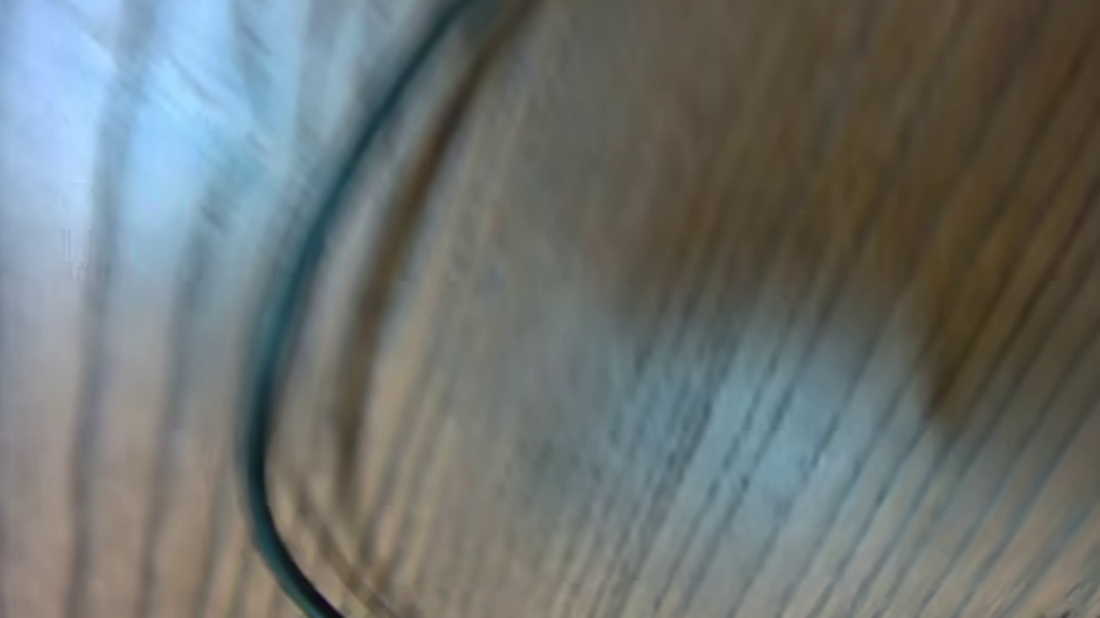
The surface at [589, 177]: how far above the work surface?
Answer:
About 0.0 inches.
